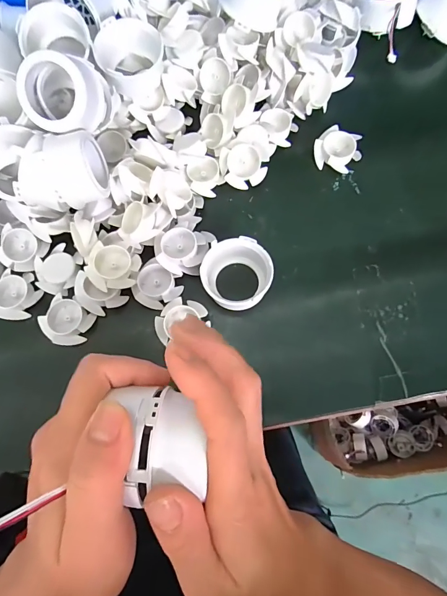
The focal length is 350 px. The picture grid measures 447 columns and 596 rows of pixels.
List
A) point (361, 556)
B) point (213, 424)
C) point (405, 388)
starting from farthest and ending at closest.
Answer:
point (405, 388)
point (361, 556)
point (213, 424)

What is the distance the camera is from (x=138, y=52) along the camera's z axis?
0.993 feet

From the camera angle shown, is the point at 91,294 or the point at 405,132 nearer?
the point at 91,294

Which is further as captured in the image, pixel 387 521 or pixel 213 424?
pixel 387 521

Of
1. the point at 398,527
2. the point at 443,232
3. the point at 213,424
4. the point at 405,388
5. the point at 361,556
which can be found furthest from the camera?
the point at 398,527

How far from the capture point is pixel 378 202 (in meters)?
0.305

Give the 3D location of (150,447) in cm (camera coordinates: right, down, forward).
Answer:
(-3.2, 6.4, 15.0)

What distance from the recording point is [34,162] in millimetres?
238

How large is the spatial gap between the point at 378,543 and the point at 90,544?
99.6 cm

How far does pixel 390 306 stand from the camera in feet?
0.913

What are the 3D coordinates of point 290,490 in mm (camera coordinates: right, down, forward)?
(87, 248, 450)

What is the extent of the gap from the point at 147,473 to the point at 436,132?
1.188ft

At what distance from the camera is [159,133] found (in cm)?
32.2

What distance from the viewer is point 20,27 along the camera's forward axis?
0.273 metres

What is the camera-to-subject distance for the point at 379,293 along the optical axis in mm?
280

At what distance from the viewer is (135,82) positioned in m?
0.290

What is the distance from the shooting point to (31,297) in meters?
0.282

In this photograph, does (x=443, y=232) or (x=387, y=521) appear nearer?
(x=443, y=232)

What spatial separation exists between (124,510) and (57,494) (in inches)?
1.23

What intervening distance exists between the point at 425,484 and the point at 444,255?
85.6 cm

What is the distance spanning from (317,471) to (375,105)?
85.2 cm

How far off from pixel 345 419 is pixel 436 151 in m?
0.644

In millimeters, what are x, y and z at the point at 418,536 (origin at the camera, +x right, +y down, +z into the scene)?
(486, 592, 869)
